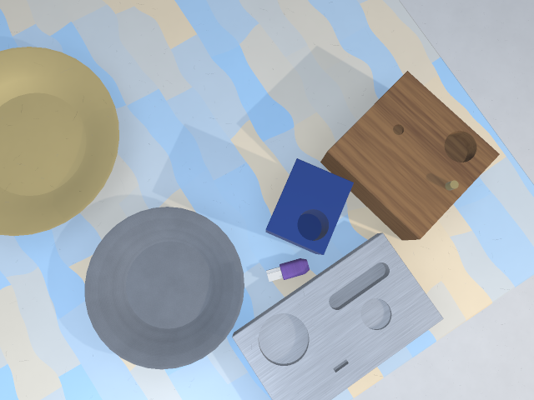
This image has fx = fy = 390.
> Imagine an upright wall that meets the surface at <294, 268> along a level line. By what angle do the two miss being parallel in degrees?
~89 deg
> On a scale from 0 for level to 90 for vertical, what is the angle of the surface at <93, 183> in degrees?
~29 deg
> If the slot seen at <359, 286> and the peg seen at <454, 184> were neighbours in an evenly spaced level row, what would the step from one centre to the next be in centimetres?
~12.8 cm
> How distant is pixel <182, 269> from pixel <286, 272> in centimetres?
~11.0 cm
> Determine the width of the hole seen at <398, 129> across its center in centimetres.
~1.1 cm
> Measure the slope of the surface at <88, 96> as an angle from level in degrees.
~28 deg
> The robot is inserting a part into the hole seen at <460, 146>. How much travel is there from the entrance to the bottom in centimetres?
~1.8 cm
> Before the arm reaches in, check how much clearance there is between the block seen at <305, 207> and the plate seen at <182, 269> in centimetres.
~3.5 cm
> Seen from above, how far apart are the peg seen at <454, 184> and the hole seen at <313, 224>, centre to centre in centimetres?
~13.8 cm
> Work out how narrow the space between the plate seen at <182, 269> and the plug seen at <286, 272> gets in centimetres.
~2.5 cm
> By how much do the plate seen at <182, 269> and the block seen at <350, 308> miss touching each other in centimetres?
~0.4 cm
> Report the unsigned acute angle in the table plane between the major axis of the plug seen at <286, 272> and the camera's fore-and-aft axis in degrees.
~72 deg
